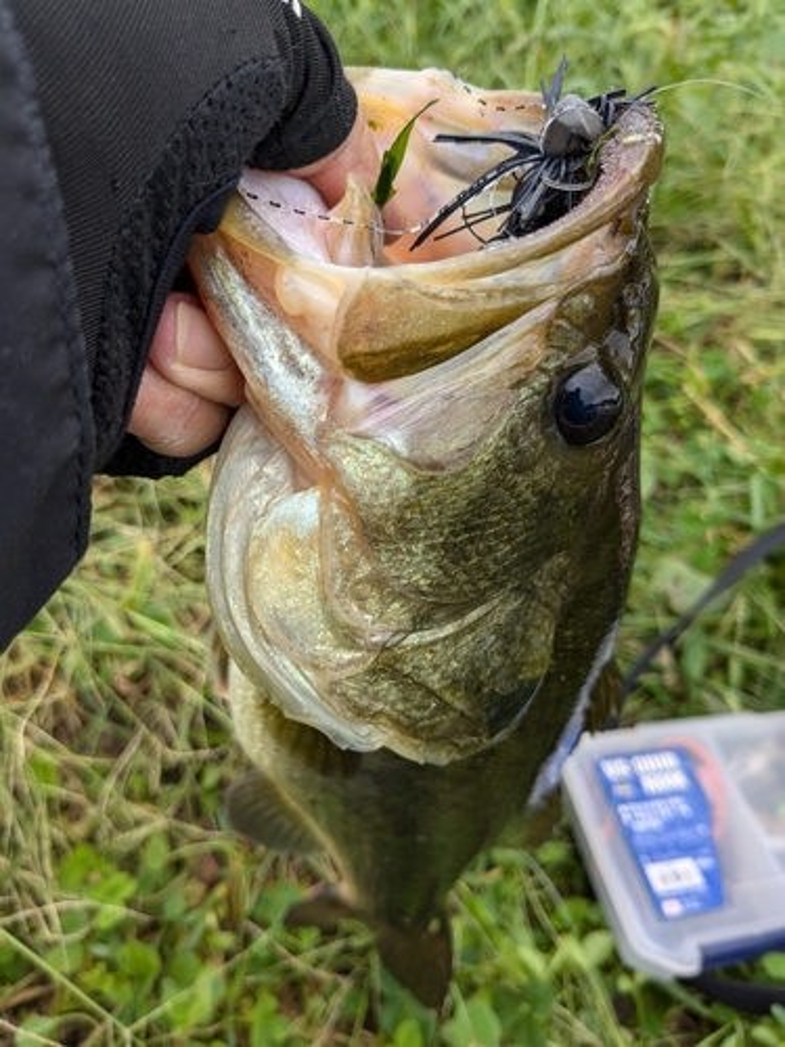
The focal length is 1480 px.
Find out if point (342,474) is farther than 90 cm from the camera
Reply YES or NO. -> NO
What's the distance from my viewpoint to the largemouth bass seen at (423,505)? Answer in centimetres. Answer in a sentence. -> From the lens, the largemouth bass seen at (423,505) is about 41.5 cm away.
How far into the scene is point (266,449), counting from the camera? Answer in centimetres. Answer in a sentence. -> From the viewpoint of this photo, point (266,449) is 43.3 cm away.
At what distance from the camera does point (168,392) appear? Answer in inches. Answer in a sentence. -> From where the picture was taken, point (168,392) is about 16.9 in away.
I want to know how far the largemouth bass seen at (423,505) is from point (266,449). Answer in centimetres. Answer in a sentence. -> The straight-line distance between the largemouth bass seen at (423,505) and point (266,449) is 5.2 cm.
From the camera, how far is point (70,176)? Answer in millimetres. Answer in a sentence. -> In this image, the depth of point (70,176) is roughly 360 mm.
